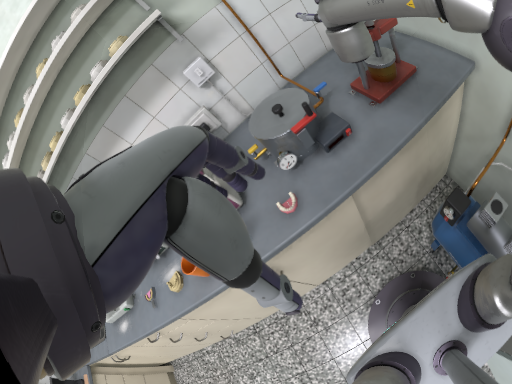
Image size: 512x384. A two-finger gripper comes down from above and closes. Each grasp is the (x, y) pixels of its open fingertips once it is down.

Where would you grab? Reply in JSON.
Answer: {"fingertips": [[281, 217], [300, 192]]}

